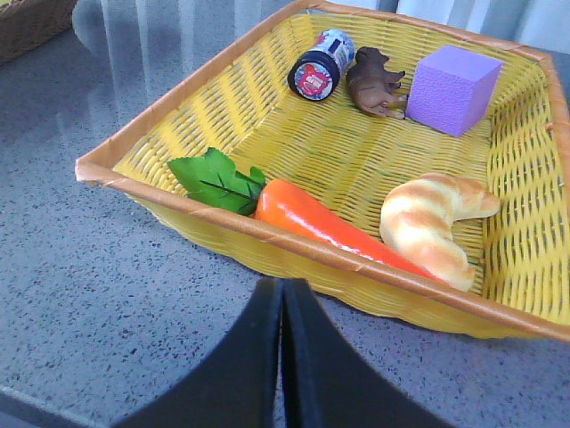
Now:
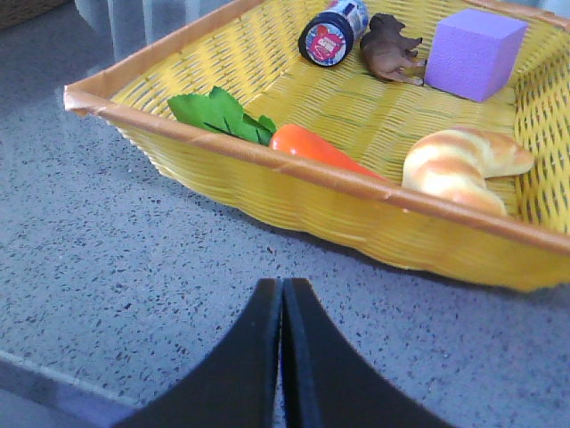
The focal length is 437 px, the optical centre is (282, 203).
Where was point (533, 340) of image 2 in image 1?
[487, 379]
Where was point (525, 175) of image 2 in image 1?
[491, 217]
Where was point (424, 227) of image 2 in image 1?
[390, 290]
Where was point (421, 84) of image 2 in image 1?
[403, 118]
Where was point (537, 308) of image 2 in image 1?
[493, 348]
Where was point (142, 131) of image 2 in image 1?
[145, 201]
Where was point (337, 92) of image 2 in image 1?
[325, 127]
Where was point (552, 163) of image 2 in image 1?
[515, 209]
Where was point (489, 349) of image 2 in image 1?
[448, 388]
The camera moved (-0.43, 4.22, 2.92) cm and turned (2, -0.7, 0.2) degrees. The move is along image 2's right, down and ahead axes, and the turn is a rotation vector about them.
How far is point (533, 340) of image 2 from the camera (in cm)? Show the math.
Match in image 1: (487, 379)
Lens distortion: small
With the camera's turn undone = (487, 379) rotated by (-2, 0.7, -0.2) degrees = (497, 397)
Shift in y = 397 - 340 = 57 px
Pixels from centre = 397 - 203 = 194 px
Depth = (focal length · move down - pixels from centre · move ahead) / shift = (437 · 4.22 - 194 · 2.92) / 57 = (1844.14 - 566.48) / 57 = 1277.66 / 57 = 22.4 cm
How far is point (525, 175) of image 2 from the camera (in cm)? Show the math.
Match in image 1: (491, 217)
Lens distortion: small
With the camera's turn undone = (491, 217) rotated by (-2, 0.7, -0.2) degrees = (498, 232)
Shift in y = 232 - 175 = 57 px
Pixels from centre = 232 - 203 = 29 px
Depth = (focal length · move down - pixels from centre · move ahead) / shift = (437 · 4.22 - 29 · 2.92) / 57 = (1844.14 - 84.68) / 57 = 1759.46 / 57 = 30.9 cm
